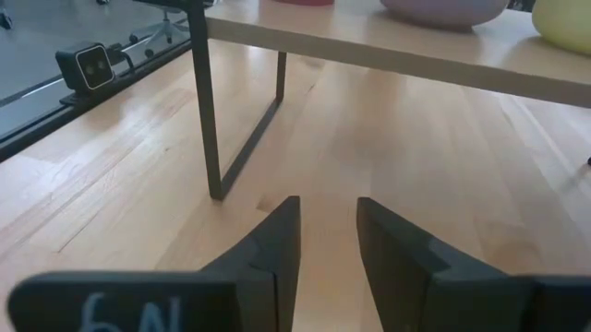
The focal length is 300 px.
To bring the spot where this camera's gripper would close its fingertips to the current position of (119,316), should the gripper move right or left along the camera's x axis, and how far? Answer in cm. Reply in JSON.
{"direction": "left", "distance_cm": 3.2}

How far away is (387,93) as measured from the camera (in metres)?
0.462

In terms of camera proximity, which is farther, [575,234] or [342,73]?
[342,73]

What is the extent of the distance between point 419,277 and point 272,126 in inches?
12.26

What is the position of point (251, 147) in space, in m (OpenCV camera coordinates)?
(-0.046, -0.021, 0.325)

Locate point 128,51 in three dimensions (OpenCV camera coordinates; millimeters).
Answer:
(-262, -183, 473)

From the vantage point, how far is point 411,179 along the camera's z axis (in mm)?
308

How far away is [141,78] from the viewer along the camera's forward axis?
0.425m

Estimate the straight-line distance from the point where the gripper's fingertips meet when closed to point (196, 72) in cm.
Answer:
14.1

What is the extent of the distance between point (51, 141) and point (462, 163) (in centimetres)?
43.7

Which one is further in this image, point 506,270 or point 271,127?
point 271,127

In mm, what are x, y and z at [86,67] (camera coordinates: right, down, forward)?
(-242, -115, 346)

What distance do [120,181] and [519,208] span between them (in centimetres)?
37.7

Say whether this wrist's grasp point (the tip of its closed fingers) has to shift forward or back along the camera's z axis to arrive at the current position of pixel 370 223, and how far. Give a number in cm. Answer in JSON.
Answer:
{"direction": "back", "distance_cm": 2.2}

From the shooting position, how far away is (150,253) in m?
0.218

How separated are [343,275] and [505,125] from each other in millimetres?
357

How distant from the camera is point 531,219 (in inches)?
10.98

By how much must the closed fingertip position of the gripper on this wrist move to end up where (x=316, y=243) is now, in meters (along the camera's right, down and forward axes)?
(0.007, 0.043, 0.129)

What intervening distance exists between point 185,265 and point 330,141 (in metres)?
0.204

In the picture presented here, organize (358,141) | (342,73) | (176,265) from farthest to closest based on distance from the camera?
1. (342,73)
2. (358,141)
3. (176,265)

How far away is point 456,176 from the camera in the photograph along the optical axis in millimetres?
320

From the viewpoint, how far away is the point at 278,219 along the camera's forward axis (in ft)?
0.281

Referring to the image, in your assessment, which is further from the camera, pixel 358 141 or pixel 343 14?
pixel 358 141

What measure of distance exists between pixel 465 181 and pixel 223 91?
31.9 cm

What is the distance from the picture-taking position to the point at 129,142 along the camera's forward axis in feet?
1.022

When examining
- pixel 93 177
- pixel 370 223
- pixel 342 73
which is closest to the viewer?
pixel 370 223

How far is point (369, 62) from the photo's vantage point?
6.97 inches
